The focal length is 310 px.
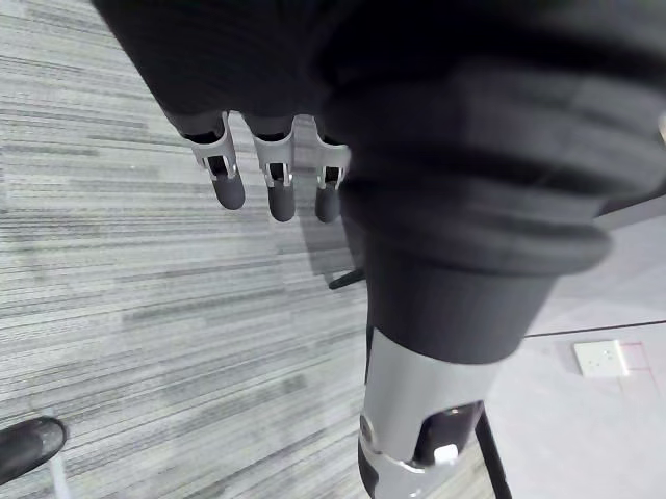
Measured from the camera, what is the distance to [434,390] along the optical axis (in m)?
0.069

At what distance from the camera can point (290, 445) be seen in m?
0.672

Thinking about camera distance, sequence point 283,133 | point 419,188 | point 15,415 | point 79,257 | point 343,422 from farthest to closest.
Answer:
point 343,422 > point 79,257 > point 15,415 > point 283,133 > point 419,188

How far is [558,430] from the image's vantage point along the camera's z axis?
929mm

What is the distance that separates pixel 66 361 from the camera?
1.671 ft

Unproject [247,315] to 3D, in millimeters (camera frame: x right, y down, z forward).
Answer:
(-208, 126, 691)

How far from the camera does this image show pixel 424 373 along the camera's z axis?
69mm

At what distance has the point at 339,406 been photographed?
0.758 meters

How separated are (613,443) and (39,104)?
60.05 inches

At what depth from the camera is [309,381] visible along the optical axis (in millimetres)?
733

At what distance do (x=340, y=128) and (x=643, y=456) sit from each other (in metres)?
1.161

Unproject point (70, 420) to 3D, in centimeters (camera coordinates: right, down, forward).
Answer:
(-43.1, 25.8, 49.3)

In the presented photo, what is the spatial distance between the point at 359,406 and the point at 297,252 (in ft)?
1.385

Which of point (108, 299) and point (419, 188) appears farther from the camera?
point (108, 299)

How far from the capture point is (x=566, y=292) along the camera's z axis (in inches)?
34.42

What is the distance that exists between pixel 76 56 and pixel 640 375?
146.5cm

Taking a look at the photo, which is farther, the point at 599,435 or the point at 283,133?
the point at 599,435

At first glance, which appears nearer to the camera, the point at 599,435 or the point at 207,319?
the point at 207,319

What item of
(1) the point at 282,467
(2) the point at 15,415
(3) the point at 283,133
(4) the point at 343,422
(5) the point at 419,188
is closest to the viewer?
(5) the point at 419,188

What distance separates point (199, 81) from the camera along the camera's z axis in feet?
0.250

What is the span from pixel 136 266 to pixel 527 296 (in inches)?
27.12

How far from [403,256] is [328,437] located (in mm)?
782

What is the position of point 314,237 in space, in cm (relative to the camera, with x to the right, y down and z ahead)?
(-7.2, -5.6, 84.7)
